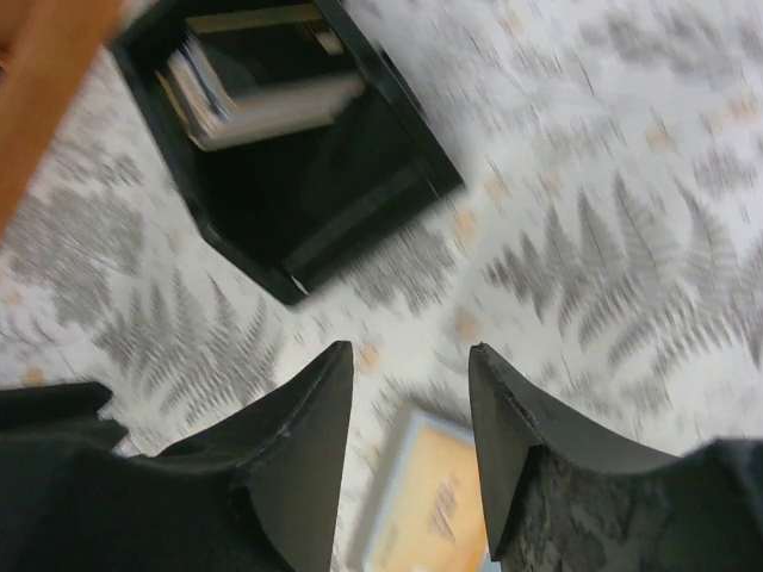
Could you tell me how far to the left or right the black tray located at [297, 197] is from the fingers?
7.3 cm left
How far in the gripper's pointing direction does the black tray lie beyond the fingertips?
roughly 17.5 cm
